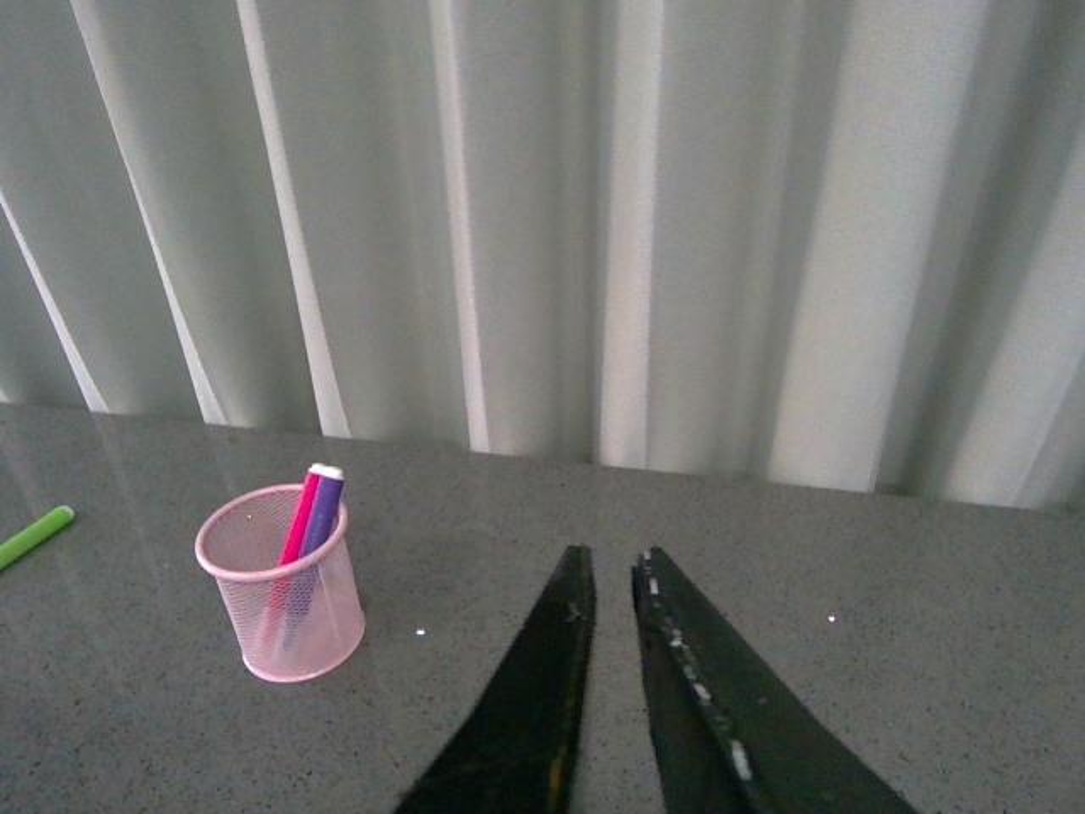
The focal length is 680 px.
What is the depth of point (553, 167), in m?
0.552
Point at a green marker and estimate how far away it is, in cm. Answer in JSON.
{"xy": [58, 518], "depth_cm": 57.8}
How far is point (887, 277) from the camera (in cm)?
51.7
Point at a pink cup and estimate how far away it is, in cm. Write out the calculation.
Location: (295, 614)
Edges: (252, 492), (331, 667)
Size in the image = sqrt((331 - 252)^2 + (667 - 492)^2) = 192 px
Real size ≈ 12.4 cm
Depth = focal length * real size / size in the image = 680 * 12.4 / 192 = 43.9 cm
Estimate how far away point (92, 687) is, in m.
0.434
